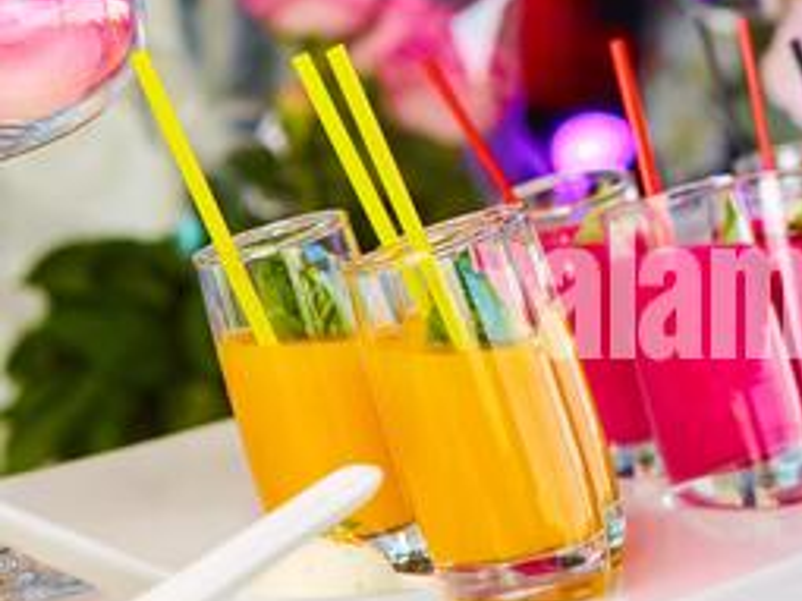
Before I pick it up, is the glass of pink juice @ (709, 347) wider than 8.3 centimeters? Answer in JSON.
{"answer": false}
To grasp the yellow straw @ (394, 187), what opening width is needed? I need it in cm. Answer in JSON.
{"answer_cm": 0.6}
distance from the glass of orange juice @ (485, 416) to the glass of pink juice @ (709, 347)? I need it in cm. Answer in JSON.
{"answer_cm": 13.2}
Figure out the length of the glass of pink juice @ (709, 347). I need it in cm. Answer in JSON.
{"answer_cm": 10.6}
